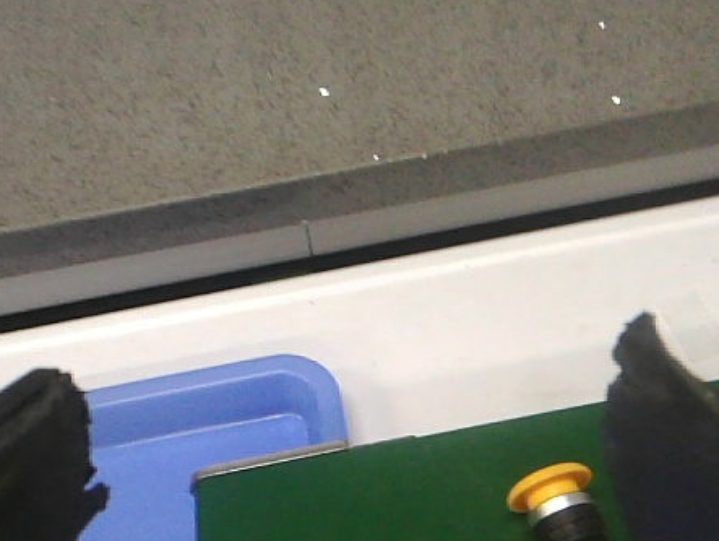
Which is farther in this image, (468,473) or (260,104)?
(260,104)

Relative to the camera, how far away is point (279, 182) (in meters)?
0.49

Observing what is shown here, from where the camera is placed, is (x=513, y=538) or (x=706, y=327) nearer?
(x=513, y=538)

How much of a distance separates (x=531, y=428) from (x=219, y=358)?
215mm

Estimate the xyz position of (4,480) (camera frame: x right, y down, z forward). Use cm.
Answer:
(-3.7, 2.2, 8.4)

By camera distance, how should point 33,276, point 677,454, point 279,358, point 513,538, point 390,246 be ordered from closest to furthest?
point 677,454
point 513,538
point 279,358
point 33,276
point 390,246

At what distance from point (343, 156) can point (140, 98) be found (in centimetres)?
16.5

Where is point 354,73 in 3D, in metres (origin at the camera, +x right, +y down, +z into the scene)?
(-0.003, -0.140, 0.560)

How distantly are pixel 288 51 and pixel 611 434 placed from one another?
51.9 cm

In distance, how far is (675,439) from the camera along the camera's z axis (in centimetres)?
9.2

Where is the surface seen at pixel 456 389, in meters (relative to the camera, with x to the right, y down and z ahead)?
(0.060, 0.072, 0.494)

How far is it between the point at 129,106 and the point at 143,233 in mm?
109

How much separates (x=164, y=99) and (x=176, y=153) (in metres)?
0.06

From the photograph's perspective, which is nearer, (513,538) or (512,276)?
(513,538)

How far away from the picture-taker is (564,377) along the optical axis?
1.619ft

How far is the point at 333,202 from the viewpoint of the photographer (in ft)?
1.68

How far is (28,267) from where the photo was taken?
0.51 m

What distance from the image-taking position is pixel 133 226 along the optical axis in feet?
1.63

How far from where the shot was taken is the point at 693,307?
0.52 meters

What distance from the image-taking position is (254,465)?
1.293ft

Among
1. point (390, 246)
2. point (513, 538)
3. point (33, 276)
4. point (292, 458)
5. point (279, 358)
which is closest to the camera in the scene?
point (513, 538)

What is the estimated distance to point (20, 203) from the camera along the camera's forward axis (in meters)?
0.50

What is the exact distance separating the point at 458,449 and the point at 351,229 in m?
0.20
